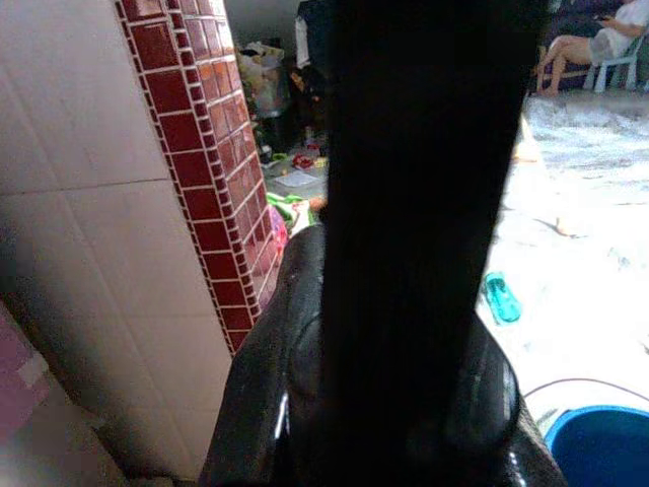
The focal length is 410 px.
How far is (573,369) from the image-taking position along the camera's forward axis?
1.05m

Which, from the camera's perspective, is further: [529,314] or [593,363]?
[529,314]

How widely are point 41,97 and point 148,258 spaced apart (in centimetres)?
25.2

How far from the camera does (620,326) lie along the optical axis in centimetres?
114.1

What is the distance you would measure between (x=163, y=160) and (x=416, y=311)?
55.3 centimetres

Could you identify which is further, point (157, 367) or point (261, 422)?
point (157, 367)

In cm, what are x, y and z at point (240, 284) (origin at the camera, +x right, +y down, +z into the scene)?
(-13.2, 6.4, 62.3)

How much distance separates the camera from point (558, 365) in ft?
3.48

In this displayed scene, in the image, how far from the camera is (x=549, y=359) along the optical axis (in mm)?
1082

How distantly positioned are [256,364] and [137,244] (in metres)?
0.62

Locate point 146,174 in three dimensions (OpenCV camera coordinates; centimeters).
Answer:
(-24.7, -9.3, 55.7)

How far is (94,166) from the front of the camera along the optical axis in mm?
567

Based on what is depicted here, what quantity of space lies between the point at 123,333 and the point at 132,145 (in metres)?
0.36

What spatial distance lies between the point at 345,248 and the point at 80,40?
1.880ft

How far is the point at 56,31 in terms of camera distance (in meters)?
0.48

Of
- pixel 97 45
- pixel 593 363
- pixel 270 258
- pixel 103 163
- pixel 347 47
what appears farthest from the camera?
pixel 593 363

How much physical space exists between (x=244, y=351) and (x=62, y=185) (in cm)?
64.3

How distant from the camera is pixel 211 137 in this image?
524 mm

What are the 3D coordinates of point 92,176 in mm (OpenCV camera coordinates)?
(-330, -93, 574)

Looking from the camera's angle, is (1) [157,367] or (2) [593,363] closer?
(1) [157,367]

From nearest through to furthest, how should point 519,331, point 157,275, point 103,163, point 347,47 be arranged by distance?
1. point 347,47
2. point 103,163
3. point 157,275
4. point 519,331

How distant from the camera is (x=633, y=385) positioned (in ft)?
3.22

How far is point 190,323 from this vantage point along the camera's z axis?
683 mm
